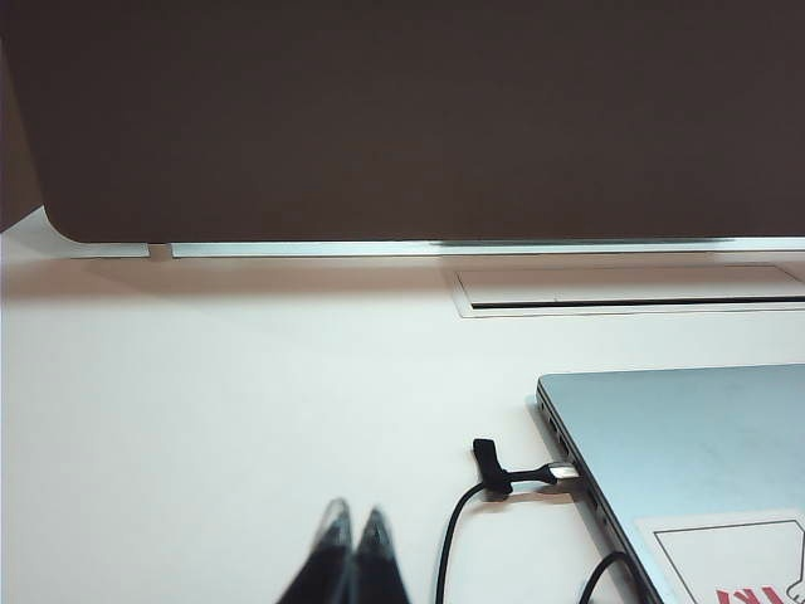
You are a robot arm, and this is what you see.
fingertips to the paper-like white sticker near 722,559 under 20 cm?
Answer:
no
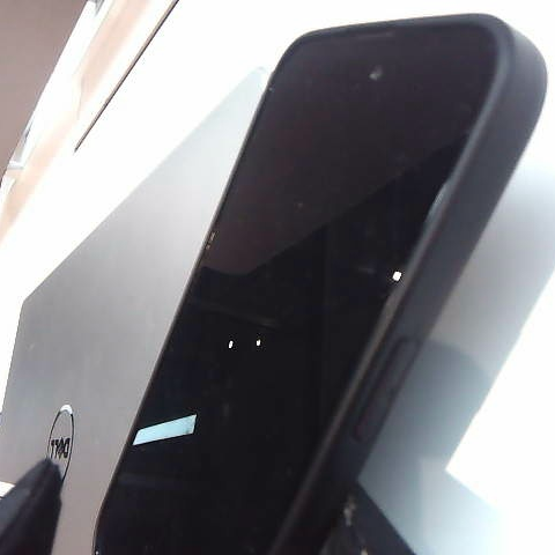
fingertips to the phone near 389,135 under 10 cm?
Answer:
yes
